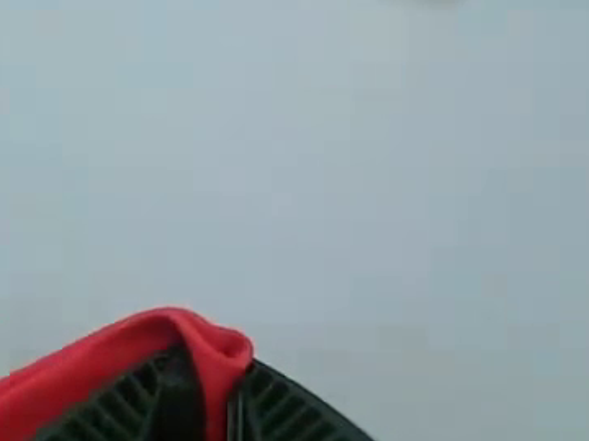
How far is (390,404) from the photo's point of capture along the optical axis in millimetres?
437

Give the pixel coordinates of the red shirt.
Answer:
(188, 342)

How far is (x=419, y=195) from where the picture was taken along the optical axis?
1.220 feet

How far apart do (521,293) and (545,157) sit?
75 millimetres

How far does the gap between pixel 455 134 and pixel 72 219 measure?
20.8cm

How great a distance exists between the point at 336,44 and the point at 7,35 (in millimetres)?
166

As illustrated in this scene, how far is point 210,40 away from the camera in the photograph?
0.35 m

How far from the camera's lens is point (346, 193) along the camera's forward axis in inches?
14.92

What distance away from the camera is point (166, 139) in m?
0.38

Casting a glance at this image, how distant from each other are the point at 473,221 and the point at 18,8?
0.25 meters

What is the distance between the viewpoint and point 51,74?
0.37 metres

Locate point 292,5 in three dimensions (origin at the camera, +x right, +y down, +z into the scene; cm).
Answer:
(-0.1, -9.8, 33.9)

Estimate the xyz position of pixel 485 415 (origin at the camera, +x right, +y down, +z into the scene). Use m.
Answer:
(0.106, 0.110, 0.429)

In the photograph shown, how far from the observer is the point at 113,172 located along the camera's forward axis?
1.287 feet

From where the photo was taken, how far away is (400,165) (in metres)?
0.37
